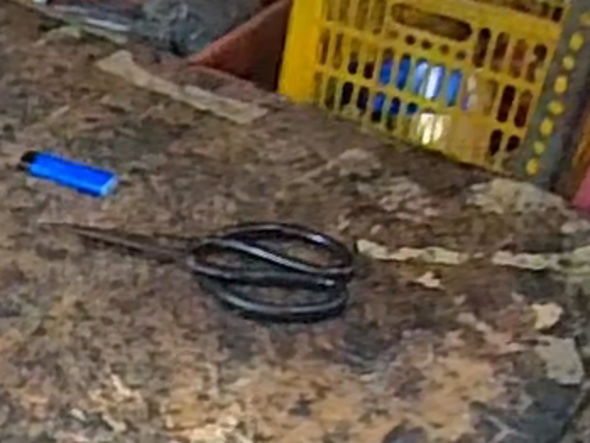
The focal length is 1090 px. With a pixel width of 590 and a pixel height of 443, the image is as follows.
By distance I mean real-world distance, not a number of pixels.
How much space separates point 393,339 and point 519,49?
14.71 inches

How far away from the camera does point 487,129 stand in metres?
1.031

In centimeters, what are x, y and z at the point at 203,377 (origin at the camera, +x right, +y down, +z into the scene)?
(-5.5, 9.5, 65.4)

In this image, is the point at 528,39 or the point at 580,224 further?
the point at 528,39

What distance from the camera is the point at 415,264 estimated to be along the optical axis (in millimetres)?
775

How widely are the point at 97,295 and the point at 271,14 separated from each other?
25.06 inches

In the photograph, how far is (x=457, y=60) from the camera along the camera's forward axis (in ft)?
3.298

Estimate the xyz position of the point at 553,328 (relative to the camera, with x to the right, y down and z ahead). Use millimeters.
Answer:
(168, 70, 722)

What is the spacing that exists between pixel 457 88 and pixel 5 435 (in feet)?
1.904

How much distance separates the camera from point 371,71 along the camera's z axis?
1.053m

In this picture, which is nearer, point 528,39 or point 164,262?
point 164,262

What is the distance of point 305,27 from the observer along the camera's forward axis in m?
1.051

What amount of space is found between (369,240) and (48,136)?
28.8 cm

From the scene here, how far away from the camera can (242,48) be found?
123.0 centimetres

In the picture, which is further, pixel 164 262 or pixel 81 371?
pixel 164 262

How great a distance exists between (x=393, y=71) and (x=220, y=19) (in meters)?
0.298

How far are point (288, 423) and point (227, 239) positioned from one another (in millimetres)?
182

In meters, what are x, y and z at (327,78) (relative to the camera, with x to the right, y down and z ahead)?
(0.030, -0.137, 1.060)

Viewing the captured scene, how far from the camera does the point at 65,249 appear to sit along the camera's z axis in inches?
29.83

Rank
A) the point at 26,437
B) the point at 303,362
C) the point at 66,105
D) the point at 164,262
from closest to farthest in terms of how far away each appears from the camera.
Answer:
the point at 26,437, the point at 303,362, the point at 164,262, the point at 66,105

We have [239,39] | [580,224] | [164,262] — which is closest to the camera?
[164,262]

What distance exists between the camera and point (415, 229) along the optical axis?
0.817 meters

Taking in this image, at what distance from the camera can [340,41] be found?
1043 millimetres
